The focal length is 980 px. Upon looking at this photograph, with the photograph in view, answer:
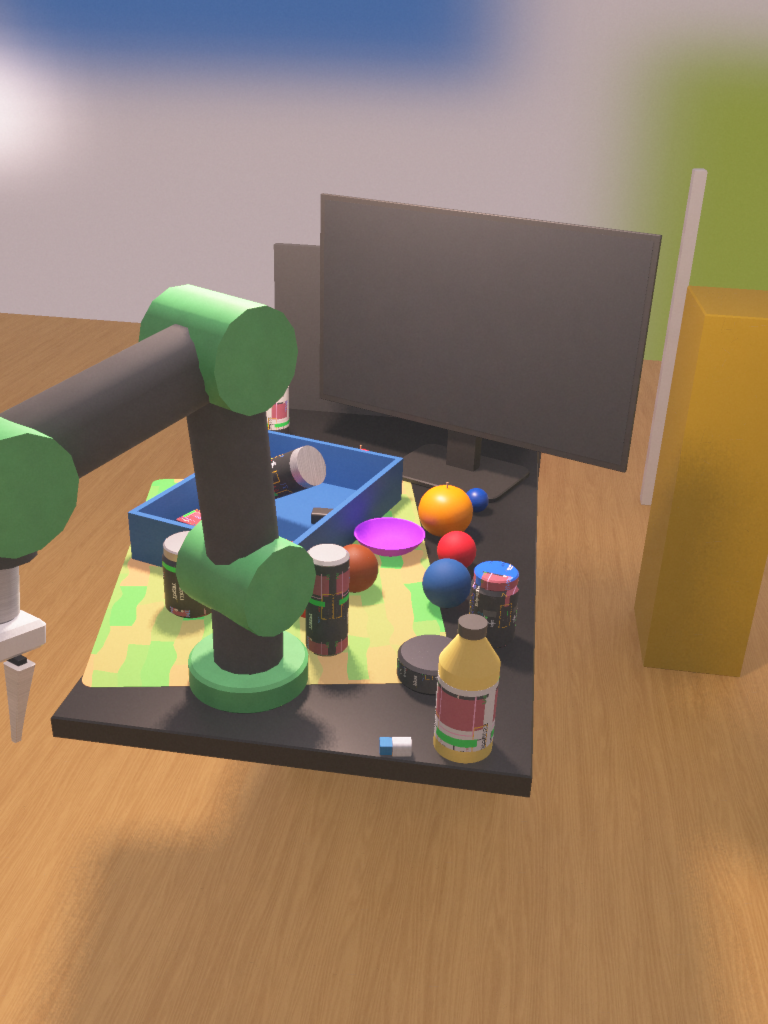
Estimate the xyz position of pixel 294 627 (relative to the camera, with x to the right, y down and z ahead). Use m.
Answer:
(-0.116, 0.150, 1.266)

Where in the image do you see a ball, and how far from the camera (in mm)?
[457, 548], 1387 mm

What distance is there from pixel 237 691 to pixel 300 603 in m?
0.119

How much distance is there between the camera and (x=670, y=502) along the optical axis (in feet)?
8.657

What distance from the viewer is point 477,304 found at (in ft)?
5.243

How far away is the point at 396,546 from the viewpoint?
147.2 cm

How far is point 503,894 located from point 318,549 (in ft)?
3.975

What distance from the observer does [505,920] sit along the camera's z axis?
6.553 feet

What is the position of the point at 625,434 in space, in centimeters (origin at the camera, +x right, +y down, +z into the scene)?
(38.1, -12.2, 154.0)

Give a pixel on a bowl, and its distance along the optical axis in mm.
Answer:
(389, 536), 1499 mm

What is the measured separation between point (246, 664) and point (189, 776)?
137.5 centimetres

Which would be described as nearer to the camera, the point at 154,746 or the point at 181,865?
the point at 154,746

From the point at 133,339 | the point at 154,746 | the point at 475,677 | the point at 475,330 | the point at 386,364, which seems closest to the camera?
the point at 475,677

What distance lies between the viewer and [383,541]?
1.486 meters

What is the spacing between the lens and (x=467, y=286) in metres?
1.596

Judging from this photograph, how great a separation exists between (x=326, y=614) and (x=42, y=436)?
0.476m

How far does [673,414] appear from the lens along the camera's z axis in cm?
272.5

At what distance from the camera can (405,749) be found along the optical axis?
1035mm

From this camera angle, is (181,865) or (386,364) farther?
(181,865)
